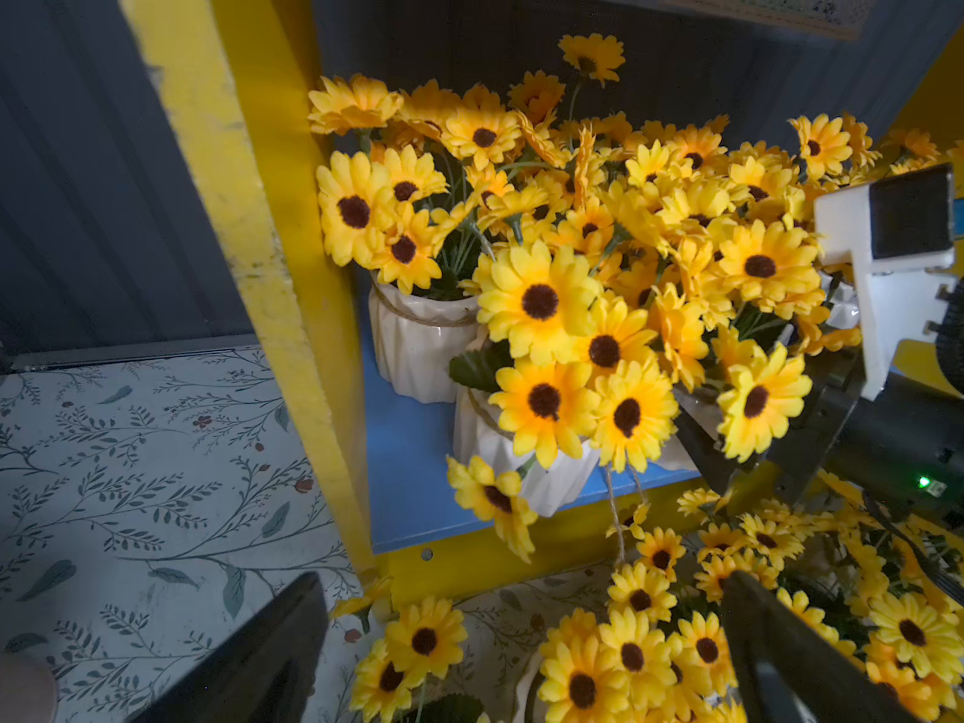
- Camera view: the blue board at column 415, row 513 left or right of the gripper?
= left
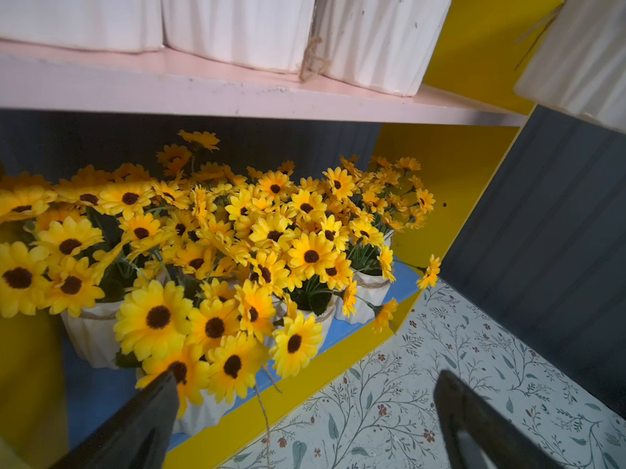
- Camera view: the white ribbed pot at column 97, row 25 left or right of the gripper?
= left
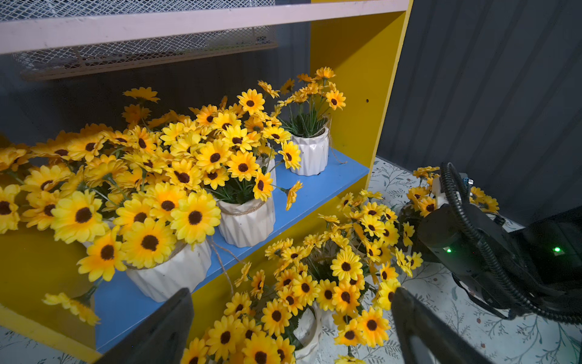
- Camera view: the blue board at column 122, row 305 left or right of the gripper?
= left
